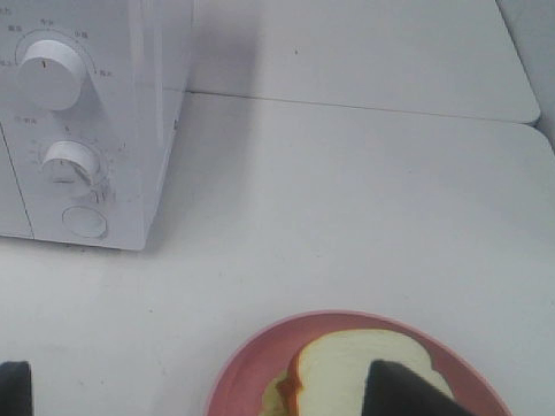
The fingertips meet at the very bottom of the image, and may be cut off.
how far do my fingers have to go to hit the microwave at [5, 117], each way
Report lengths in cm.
12.1 to the left, 2.1 up, 28.6 forward
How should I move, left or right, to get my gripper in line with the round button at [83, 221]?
left
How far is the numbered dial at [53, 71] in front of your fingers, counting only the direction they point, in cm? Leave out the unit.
24.2
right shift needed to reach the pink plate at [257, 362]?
yes
